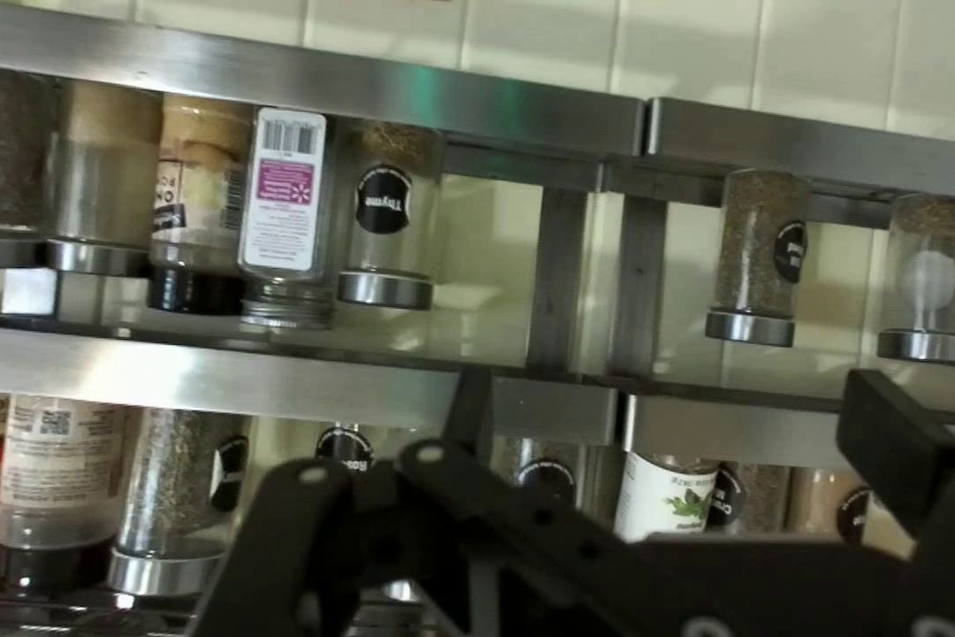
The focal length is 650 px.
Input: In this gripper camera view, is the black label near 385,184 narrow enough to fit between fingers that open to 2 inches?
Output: yes
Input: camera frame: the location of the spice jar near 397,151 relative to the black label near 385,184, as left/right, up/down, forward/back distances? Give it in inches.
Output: right by 0.2, then up by 0.6, then forward by 0.1
